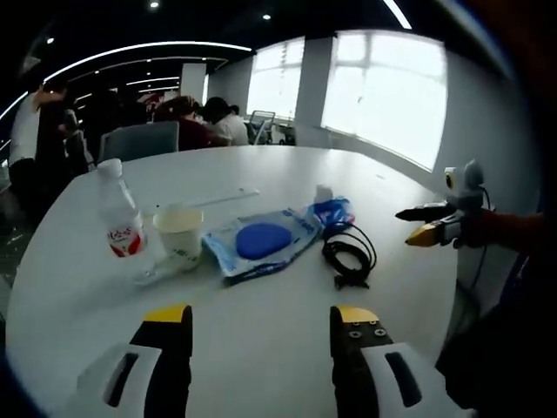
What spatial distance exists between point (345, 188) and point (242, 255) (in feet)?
1.383

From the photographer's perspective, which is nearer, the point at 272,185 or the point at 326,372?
the point at 326,372

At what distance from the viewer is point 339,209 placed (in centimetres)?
40.1

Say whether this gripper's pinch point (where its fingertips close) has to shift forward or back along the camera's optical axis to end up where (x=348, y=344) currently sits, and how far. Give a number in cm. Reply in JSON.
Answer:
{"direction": "back", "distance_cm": 6.2}

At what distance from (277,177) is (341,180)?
23.4 centimetres

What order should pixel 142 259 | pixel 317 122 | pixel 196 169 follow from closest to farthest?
pixel 142 259 < pixel 196 169 < pixel 317 122

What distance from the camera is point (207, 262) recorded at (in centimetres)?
27.9

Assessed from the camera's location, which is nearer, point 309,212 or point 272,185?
point 309,212

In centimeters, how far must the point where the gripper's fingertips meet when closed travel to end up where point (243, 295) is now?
13.1

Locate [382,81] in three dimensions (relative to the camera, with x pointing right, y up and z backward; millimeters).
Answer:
(1416, 1761, -1512)

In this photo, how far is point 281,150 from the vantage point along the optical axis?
0.871 m

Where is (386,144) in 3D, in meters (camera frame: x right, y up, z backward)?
(1.465, 0.950, -1.858)

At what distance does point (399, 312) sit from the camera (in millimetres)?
214

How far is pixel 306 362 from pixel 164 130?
3.809 feet

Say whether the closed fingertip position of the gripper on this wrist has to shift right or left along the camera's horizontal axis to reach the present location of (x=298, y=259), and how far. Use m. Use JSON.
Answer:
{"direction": "right", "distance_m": 0.049}

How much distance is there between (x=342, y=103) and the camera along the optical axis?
2189 mm

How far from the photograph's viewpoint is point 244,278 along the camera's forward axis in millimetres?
262

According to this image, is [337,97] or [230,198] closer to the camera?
[230,198]

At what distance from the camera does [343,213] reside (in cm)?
39.6

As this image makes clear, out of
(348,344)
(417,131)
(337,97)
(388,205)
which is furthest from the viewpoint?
(337,97)

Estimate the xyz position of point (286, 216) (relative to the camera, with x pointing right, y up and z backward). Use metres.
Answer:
(0.033, 0.007, -0.389)

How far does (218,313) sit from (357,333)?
0.191 meters

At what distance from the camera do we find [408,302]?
8.90 inches

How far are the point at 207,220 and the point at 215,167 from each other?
1.041ft

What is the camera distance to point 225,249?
0.957 feet

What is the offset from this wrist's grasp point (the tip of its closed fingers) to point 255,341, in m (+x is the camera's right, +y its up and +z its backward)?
(-0.016, -0.094, -0.060)

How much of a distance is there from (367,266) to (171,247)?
1.053 feet
